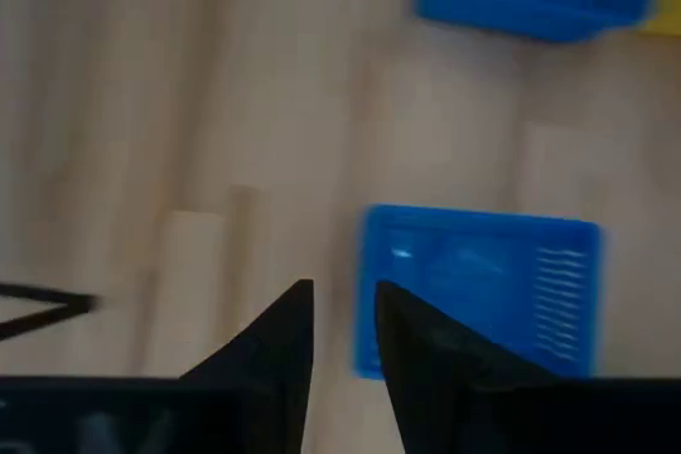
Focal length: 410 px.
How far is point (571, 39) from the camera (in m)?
0.303
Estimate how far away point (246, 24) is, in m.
0.320
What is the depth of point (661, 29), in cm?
30.8
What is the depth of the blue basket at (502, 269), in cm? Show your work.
True size ~ 17.9 cm
Edges: (358, 290), (595, 306)
Size in the image = sqrt((595 - 358)**2 + (306 - 290)**2) = 238 px
Distance = focal length * true size / size in the image = 410 * 17.9 / 238 = 30.8 cm
